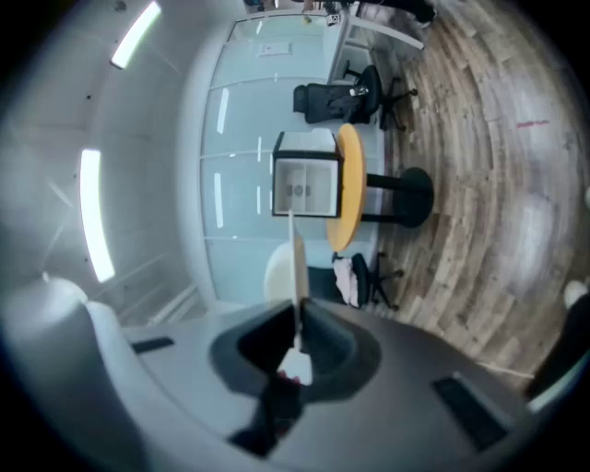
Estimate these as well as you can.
- Say the depth of the surface at (347, 276). [centimeters]
- about 133 centimeters
- Could you estimate how much farther the surface at (241, 112) is from the camera than the surface at (297, 148), in centimeters?
- about 49 centimeters
- How far is the surface at (414, 305) located from the surface at (347, 276), in centimeters?
- about 68 centimeters
- Could you estimate how far the surface at (284, 199) is from the camera, in centimeters?
- about 109 centimeters
